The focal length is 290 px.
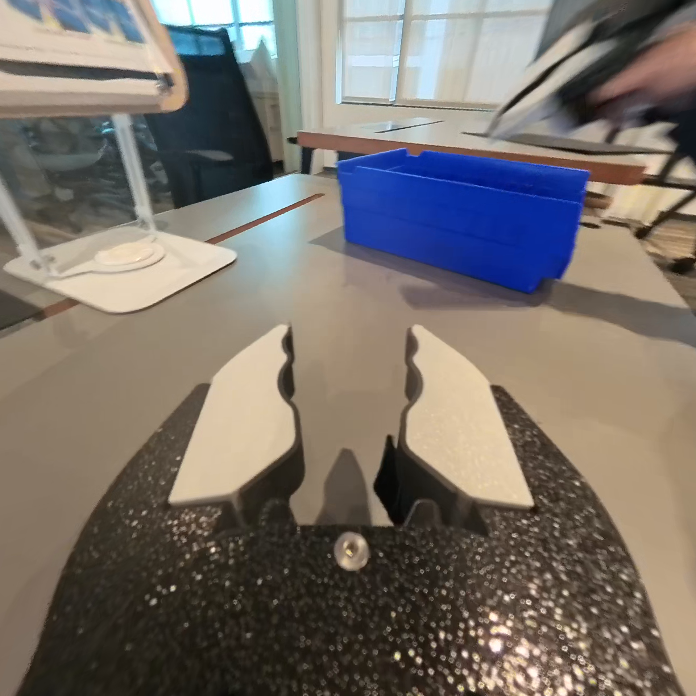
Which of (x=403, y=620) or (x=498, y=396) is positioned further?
(x=498, y=396)

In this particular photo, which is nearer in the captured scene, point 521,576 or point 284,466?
point 521,576

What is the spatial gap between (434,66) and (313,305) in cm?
417.8

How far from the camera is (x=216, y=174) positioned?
1002 millimetres

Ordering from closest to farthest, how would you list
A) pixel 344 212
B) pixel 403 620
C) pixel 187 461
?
pixel 403 620, pixel 187 461, pixel 344 212

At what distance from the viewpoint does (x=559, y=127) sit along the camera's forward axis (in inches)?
10.88

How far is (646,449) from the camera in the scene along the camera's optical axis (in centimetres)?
18.9

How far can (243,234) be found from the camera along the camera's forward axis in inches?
17.73

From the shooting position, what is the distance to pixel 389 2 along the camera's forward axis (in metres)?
3.00

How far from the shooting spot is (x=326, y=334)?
0.27 metres

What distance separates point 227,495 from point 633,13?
1.302 feet

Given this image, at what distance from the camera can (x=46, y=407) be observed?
0.642 ft

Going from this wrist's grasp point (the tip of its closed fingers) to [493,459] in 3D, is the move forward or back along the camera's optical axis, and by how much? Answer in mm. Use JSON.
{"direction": "back", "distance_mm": 74}

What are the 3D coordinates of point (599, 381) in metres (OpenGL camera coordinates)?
(0.201, -0.027, -0.234)

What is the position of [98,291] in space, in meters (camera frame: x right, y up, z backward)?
(-0.258, 0.058, -0.302)

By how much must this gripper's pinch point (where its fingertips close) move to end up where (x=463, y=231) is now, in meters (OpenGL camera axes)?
(0.133, 0.127, -0.196)

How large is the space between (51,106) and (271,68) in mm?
4410

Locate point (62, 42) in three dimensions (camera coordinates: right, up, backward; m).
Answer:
(-0.247, 0.264, -0.253)

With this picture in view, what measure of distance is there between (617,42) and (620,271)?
273 mm

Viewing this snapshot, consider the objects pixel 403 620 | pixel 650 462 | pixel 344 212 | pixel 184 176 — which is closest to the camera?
pixel 403 620

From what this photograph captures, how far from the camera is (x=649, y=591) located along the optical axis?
13.3 centimetres

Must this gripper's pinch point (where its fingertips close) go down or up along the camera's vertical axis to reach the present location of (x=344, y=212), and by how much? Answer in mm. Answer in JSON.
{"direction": "up", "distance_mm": 183}

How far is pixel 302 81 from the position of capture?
11.486ft

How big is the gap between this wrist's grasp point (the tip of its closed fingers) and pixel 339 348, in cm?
11.1

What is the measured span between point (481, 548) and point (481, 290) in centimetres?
33.6

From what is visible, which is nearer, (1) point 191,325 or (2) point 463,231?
(1) point 191,325

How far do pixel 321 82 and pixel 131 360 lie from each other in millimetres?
4671
